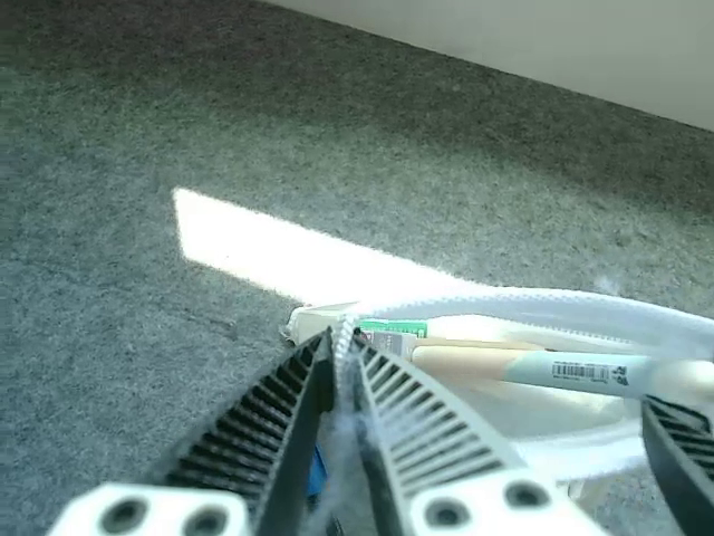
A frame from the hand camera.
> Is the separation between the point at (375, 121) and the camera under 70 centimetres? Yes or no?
yes
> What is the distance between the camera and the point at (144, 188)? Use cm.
~35.8 centimetres
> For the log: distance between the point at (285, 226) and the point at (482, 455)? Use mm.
~286 millimetres
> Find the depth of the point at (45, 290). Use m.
~0.318 metres
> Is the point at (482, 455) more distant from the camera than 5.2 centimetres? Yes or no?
yes
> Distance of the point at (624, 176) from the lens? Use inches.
~15.5 inches
